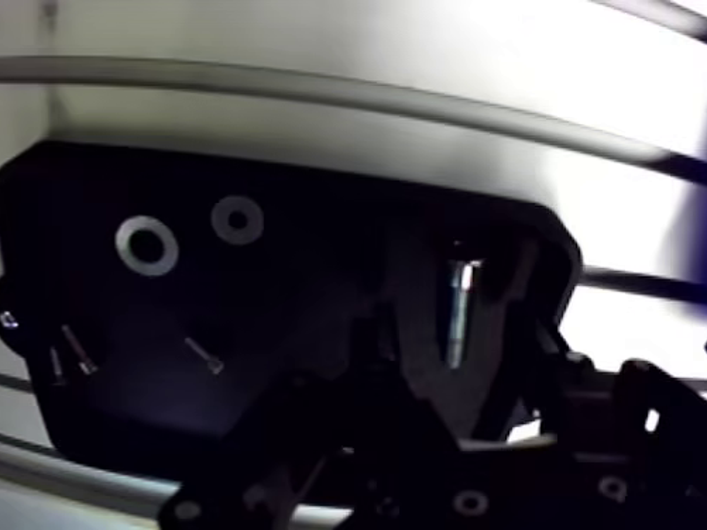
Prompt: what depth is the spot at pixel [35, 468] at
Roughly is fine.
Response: 26 centimeters

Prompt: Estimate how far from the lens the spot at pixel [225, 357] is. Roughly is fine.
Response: 20 centimeters

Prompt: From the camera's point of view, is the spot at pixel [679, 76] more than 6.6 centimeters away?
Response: yes

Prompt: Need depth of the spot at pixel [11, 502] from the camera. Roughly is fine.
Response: 26 centimeters

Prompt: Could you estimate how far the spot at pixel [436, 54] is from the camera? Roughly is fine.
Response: 15 centimeters

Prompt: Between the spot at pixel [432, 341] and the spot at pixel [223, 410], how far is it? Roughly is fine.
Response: 9 centimeters

